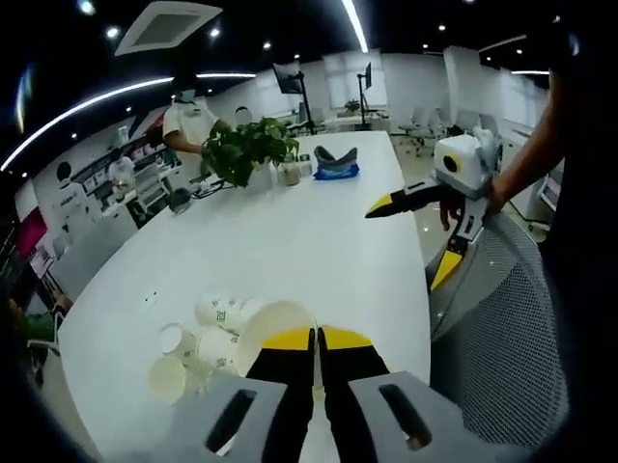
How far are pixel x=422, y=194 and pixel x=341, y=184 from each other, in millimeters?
477 mm.

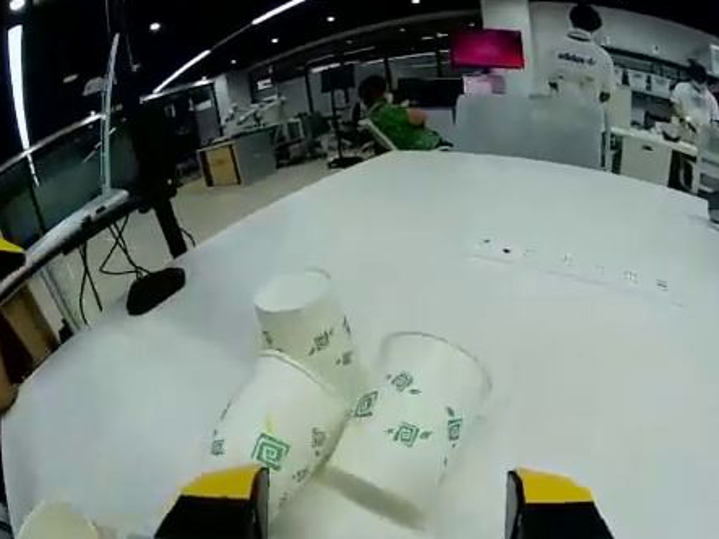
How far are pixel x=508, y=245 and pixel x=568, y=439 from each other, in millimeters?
282 mm.

